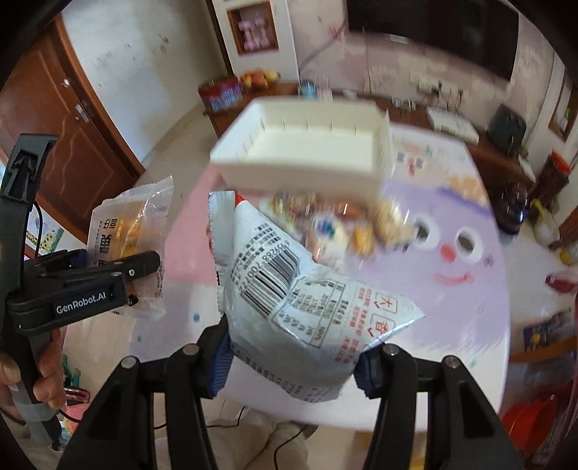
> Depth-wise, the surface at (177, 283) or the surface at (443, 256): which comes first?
the surface at (443, 256)
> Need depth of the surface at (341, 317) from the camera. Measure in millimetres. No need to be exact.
85 mm
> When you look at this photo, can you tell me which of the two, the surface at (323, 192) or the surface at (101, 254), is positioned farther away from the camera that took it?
the surface at (323, 192)
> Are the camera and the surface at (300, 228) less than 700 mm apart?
yes
